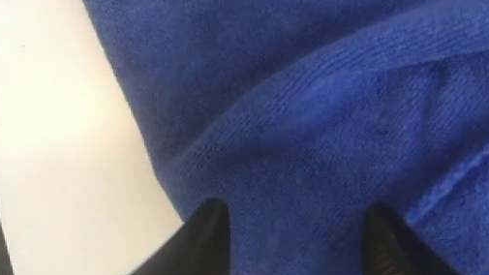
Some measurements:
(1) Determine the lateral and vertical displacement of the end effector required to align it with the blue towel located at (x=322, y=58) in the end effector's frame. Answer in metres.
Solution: 0.008 m to the right and 0.043 m up
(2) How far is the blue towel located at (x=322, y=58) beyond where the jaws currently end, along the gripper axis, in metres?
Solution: Approx. 0.015 m
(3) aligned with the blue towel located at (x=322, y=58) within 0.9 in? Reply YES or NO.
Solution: NO
